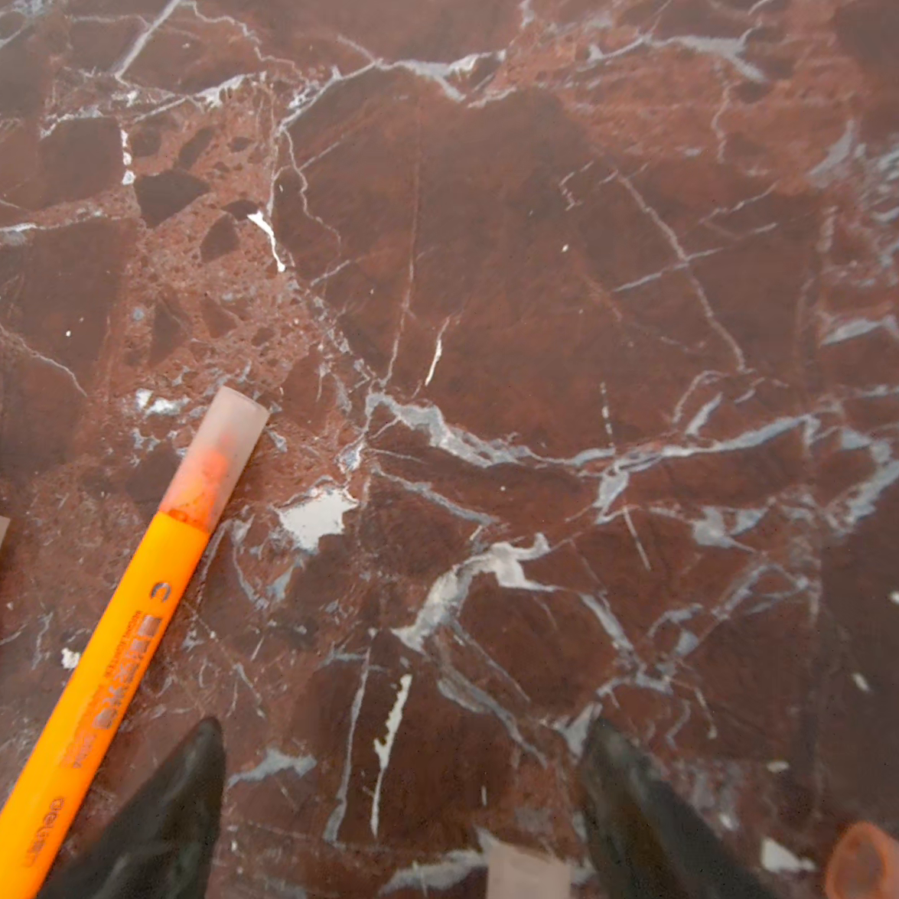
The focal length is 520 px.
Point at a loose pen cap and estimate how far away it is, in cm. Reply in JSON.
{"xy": [526, 873], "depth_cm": 10.8}
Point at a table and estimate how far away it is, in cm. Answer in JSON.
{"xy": [556, 303], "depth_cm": 14.4}
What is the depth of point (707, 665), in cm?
11.2
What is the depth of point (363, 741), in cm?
12.1
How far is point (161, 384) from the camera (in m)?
0.164
